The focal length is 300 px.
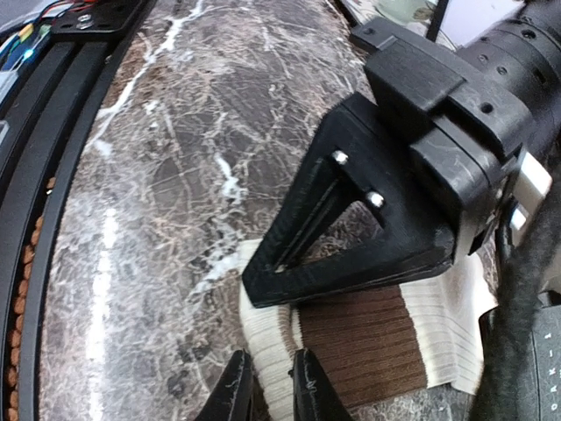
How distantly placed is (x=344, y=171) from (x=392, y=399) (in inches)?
4.56

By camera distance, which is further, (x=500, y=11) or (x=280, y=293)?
(x=500, y=11)

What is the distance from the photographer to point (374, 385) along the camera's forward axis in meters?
0.120

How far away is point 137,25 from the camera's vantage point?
20.6cm

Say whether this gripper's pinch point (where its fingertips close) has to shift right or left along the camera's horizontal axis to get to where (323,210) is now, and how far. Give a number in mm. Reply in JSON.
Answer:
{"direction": "right", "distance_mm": 20}

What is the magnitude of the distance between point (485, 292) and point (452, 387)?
0.072 meters

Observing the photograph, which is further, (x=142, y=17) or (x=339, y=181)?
(x=142, y=17)

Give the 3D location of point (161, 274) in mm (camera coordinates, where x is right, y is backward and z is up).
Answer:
(-49, -124, -28)

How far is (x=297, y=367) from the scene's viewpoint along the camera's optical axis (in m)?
0.079

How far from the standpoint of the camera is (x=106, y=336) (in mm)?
105

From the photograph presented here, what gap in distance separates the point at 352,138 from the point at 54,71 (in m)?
0.207

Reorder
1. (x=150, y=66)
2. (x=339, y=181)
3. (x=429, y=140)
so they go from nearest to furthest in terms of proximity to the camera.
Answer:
1. (x=429, y=140)
2. (x=339, y=181)
3. (x=150, y=66)

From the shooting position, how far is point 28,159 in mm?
128

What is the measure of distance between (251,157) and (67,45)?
18.2cm

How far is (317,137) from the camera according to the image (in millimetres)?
109

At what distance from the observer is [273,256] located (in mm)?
115

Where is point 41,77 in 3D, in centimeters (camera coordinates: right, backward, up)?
(-16.3, -15.5, 9.4)

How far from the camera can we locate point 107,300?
0.367 feet

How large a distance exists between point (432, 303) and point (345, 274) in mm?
89

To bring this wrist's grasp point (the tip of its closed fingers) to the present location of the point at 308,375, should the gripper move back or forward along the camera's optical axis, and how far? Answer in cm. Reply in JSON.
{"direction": "back", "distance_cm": 2.0}

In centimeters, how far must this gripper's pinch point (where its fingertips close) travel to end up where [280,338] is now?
1.8

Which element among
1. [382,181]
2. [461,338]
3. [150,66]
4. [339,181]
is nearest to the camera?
[382,181]

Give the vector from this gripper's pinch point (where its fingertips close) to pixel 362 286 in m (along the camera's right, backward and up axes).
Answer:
(0.032, -0.010, 0.025)

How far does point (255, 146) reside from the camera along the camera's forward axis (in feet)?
0.568

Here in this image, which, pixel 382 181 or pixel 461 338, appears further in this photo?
pixel 461 338

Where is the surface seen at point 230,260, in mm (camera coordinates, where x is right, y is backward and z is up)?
(-19, -137, -23)

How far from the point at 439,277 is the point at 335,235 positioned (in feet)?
0.225
